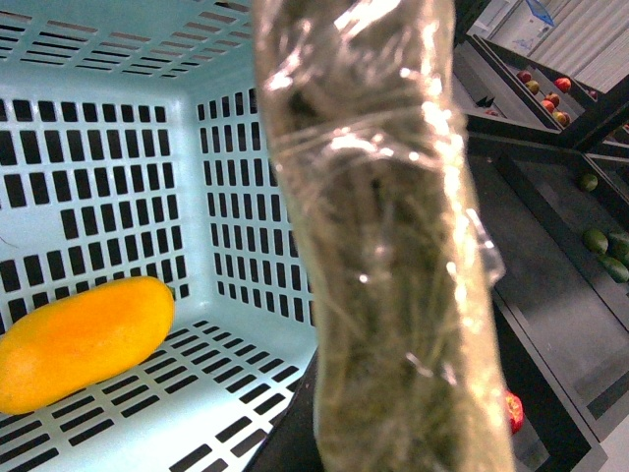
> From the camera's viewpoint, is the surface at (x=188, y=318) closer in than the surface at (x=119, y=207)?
No.
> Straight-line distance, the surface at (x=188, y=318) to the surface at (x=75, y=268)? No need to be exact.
Measured in 3D, the distance from the surface at (x=188, y=318) to the surface at (x=75, y=268) is 10 cm.
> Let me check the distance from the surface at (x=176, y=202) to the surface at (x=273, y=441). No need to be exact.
A string stretched from the surface at (x=176, y=202) to the surface at (x=273, y=441) would measure 28 cm.
